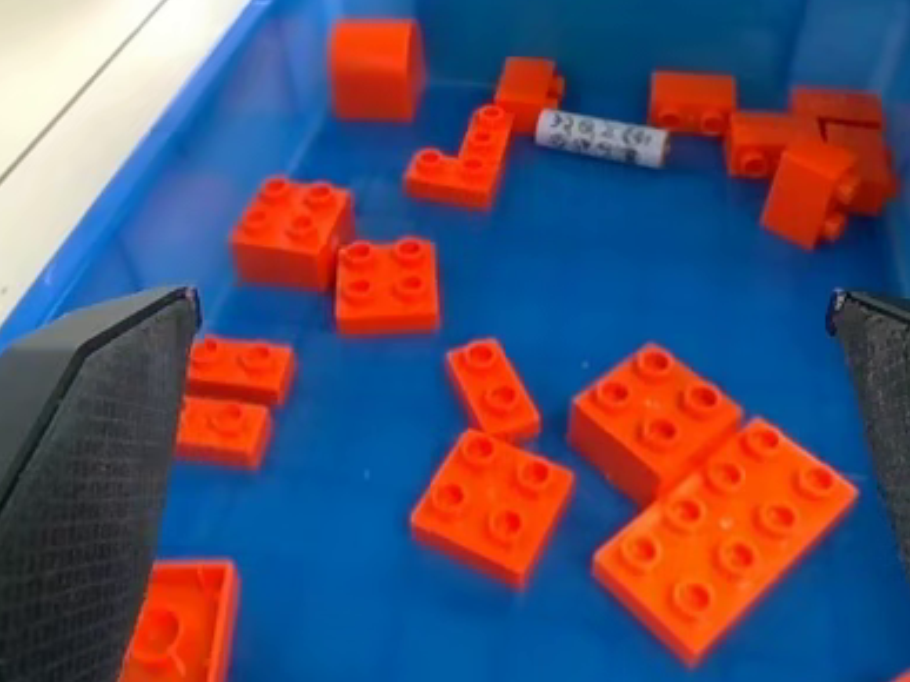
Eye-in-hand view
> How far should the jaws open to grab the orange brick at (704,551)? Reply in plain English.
To grasp the orange brick at (704,551), the gripper must open about 0.029 metres.
